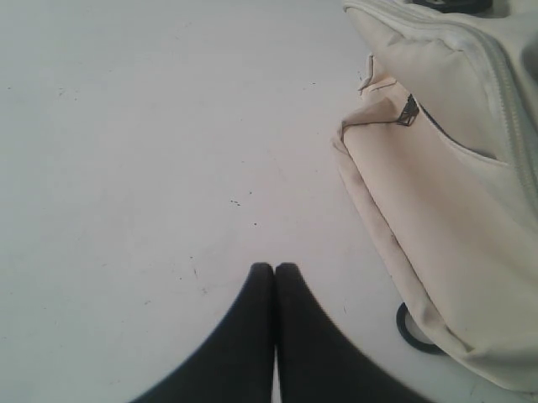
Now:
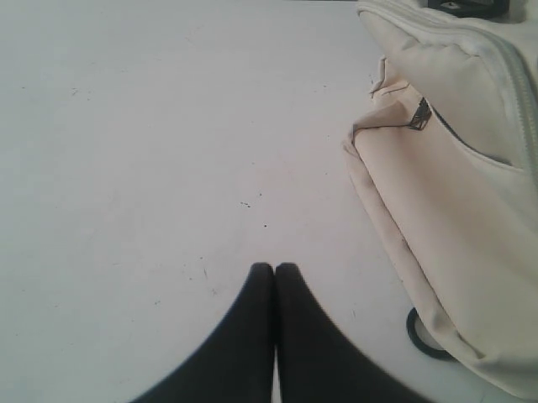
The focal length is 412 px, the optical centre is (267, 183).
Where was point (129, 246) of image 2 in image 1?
[118, 247]
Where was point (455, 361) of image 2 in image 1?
[444, 354]
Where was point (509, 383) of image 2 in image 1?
[499, 375]
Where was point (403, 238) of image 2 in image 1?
[392, 234]
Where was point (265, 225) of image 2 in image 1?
[255, 223]
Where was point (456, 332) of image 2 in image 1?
[445, 326]
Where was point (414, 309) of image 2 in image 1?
[403, 304]
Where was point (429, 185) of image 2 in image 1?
[417, 180]
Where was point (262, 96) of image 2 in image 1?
[251, 94]
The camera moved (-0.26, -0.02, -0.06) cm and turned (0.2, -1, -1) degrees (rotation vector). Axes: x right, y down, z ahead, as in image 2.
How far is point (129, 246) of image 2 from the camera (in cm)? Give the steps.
In image 1: (118, 247)
Lens distortion: small
Without the rotation = (118, 247) rotated by (-0.2, 1, 1) degrees = (125, 246)
Shift in x = 125 − 129 = -4 px, too small to triangulate
Estimated depth ≈ 29.2 cm
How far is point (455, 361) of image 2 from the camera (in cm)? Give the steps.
In image 1: (444, 354)
Lens distortion: small
Without the rotation = (444, 354) rotated by (-0.2, 1, 1) degrees = (450, 360)
Shift in x = 450 − 455 = -5 px, too small to triangulate
Estimated depth ≈ 23.1 cm
